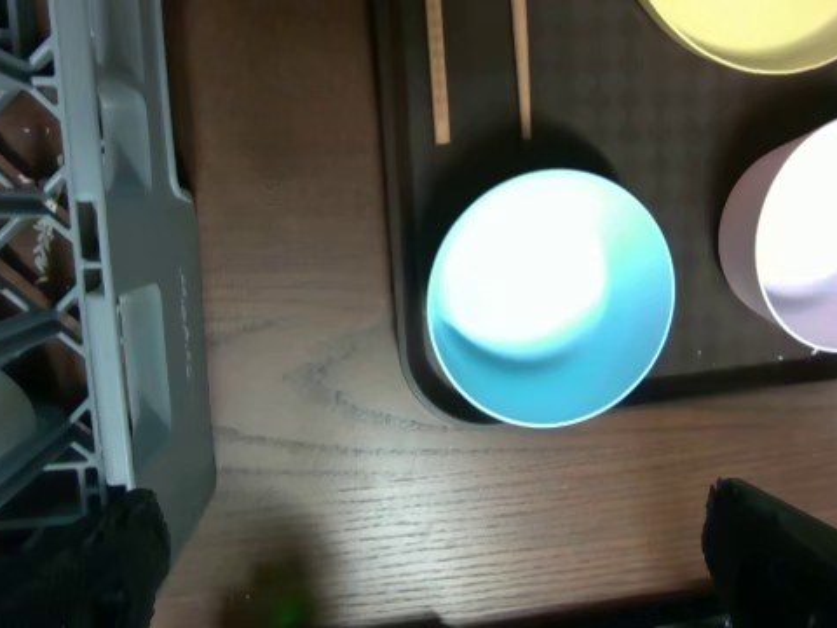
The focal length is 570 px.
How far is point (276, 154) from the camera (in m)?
0.275
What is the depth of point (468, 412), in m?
0.311
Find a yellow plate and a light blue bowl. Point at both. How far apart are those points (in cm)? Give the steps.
Yellow plate: pixel (761, 35), depth ≈ 30.0 cm
Light blue bowl: pixel (551, 389), depth ≈ 28.9 cm
Difference across the image ≈ 22.0 cm
Depth difference = 30.0 - 28.9 = 1.1 cm
Distance = √(difference across the image² + depth difference²) = √(22.0² + 1.1²) = 22.0 cm
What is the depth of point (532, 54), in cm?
28.4
